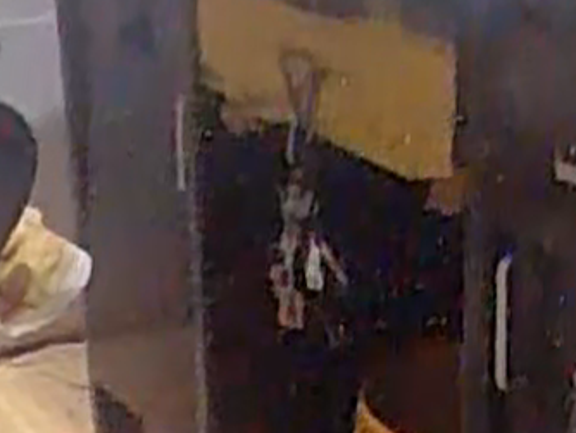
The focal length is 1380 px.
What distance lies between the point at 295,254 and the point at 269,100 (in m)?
0.133

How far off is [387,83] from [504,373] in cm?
22.5

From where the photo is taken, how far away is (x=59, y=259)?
1.165m

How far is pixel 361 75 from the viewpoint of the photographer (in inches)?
40.84

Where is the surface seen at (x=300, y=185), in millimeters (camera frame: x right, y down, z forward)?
(11, -25, 1137)

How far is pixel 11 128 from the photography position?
1.001m

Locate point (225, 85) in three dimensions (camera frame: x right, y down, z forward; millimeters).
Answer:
(-56, -119, 1271)

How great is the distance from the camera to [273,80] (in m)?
1.163

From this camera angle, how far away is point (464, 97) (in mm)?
919

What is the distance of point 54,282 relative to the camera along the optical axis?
1153 mm

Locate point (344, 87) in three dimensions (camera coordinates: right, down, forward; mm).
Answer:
(42, -97, 1040)

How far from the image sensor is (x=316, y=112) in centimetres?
106.8

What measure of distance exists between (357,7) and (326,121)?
128mm

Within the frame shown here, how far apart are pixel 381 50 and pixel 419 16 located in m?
0.071

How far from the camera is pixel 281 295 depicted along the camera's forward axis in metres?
1.173

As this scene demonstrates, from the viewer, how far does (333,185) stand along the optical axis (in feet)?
3.673
